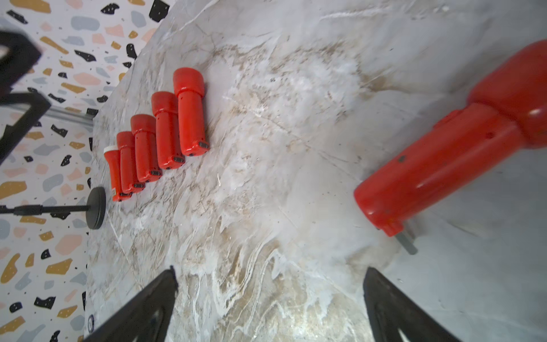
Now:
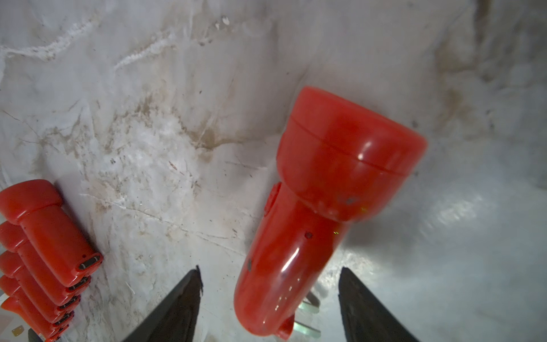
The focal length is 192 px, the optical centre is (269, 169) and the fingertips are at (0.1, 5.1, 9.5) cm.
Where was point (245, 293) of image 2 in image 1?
[384, 179]
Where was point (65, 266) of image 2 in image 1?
[190, 136]
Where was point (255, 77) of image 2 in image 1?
[450, 50]
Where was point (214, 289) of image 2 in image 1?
[307, 202]
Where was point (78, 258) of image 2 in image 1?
[199, 137]
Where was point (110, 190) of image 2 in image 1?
[255, 100]
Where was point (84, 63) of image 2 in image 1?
[295, 9]
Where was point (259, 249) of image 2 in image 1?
[424, 146]
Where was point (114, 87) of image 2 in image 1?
[311, 30]
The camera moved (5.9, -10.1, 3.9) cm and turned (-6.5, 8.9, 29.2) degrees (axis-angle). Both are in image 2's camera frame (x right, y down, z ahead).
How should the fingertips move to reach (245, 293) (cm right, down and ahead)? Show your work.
Same point in image 1: (384, 179)
Lens distortion: small
Corrected for the turn = (384, 179) rotated by (6.5, -8.9, -29.2) degrees = (335, 111)
Shift in y = 111 - 293 = -182 px
Pixels from centre = 111 - 169 = -58 px
Depth = (focal length · move down - pixels from centre · move ahead) / shift = (192 · (-10.1) - (-58) · 3.9) / (-182) = (-1939.2 - (-226.2)) / (-182) = -1713 / (-182) = 9.4 cm
Right of the camera ≈ -1.2 cm
Down from the camera ≈ 5.6 cm
From the fingertips = (right, down, depth) - fingertips = (-1.2, 5.6, 9.4) - (0.1, 5.1, 9.5) = (-1.3, 0.5, -0.1) cm
Is that point where the fingertips would close? yes
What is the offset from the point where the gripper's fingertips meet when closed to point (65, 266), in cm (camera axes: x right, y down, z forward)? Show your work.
Same point in image 1: (190, 136)
Lens distortion: small, but non-square pixels can throw off triangulation
Estimated depth ≈ 21.1 cm
Right of the camera ≈ -22.5 cm
Down from the camera ≈ 10.0 cm
From the fingertips = (right, down, depth) - fingertips = (-22.5, 10.0, 21.1) - (0.1, 5.1, 9.5) = (-22.6, 4.9, 11.6) cm
Is that point where the fingertips would close? no
